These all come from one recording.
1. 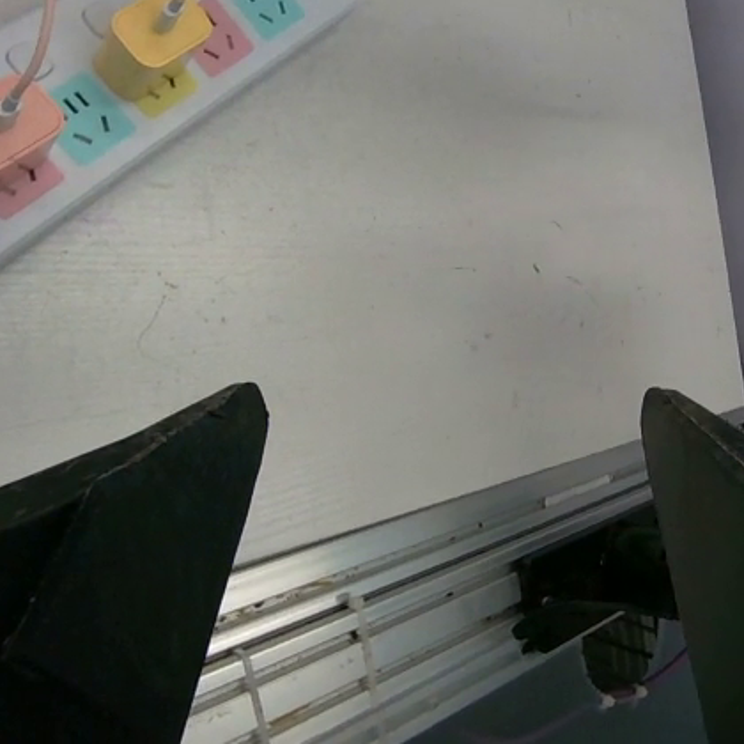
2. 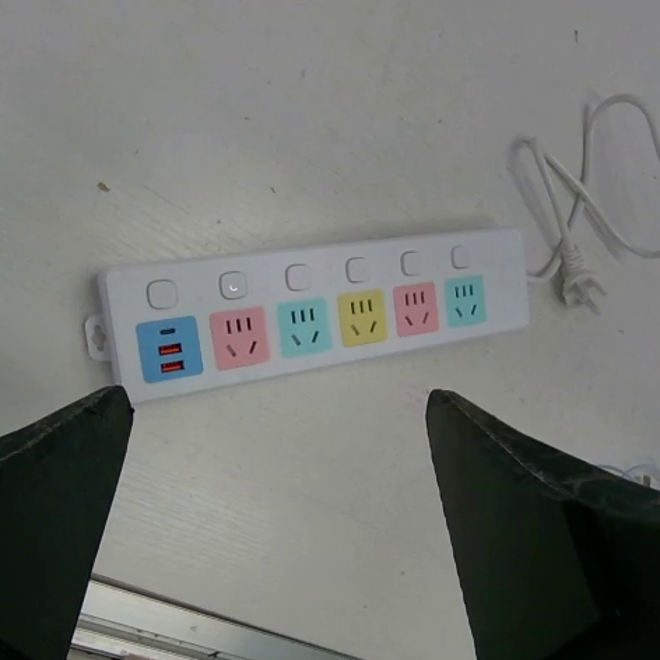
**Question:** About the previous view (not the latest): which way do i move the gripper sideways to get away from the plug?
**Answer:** right

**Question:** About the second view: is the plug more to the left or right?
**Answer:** right

